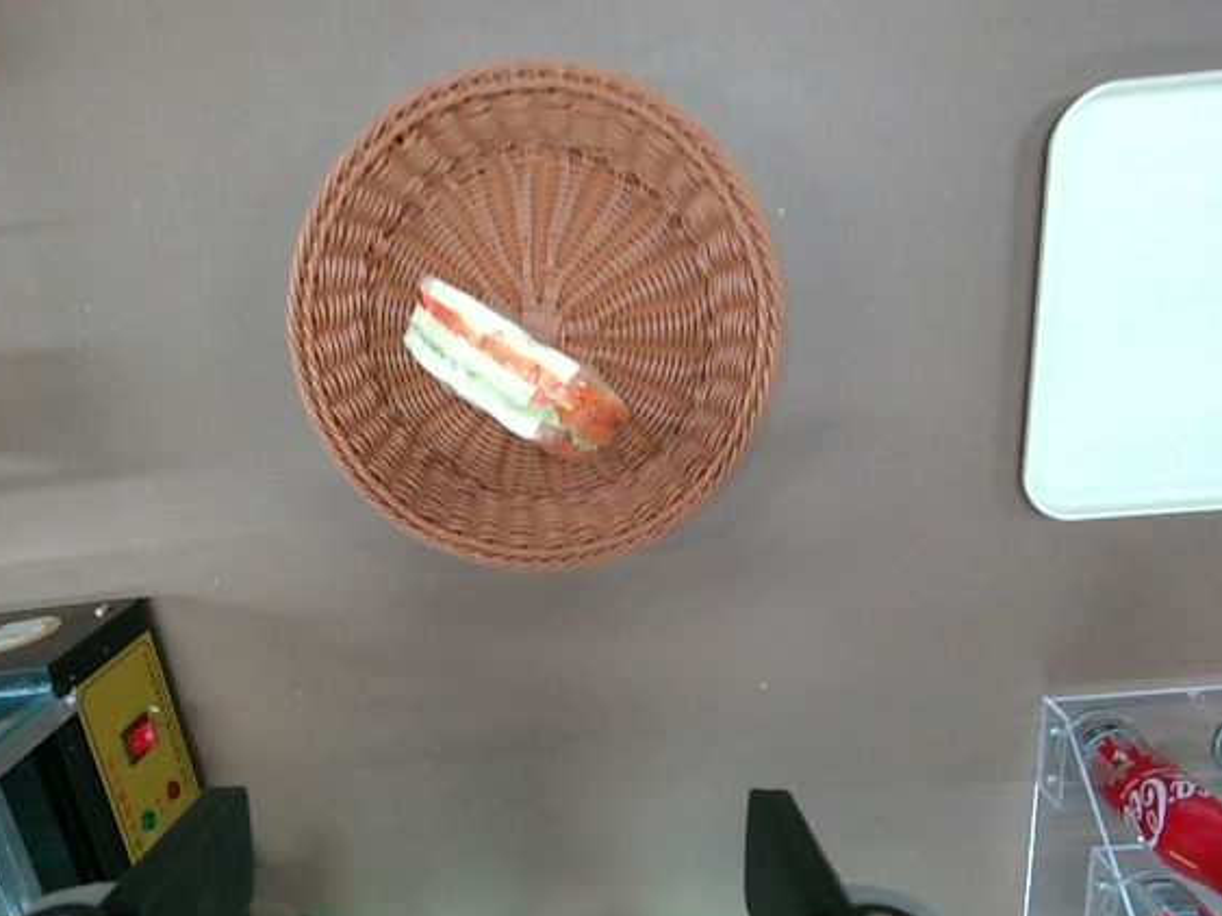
The width across the basket works out to 289 millimetres.
The distance from the camera to the basket is 511 millimetres.
